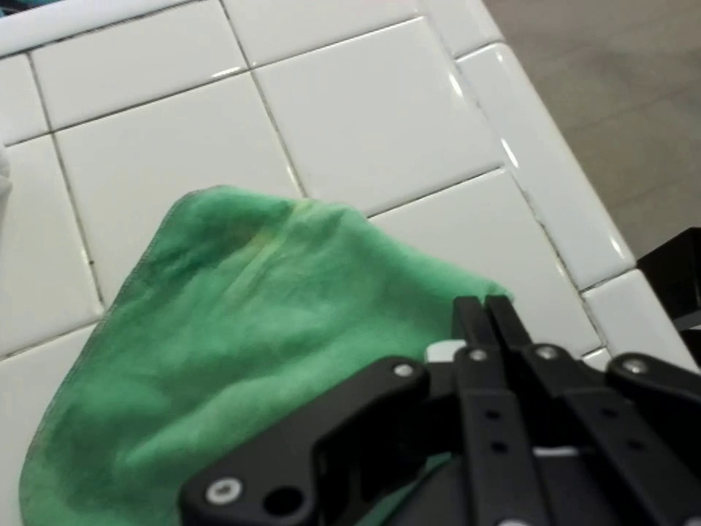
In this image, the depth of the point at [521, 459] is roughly 8 cm.
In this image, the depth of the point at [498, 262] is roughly 28 cm.
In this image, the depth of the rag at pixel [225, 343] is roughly 23 cm.
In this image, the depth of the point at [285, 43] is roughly 33 cm.
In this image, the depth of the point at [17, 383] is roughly 27 cm.
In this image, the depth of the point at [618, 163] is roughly 122 cm.
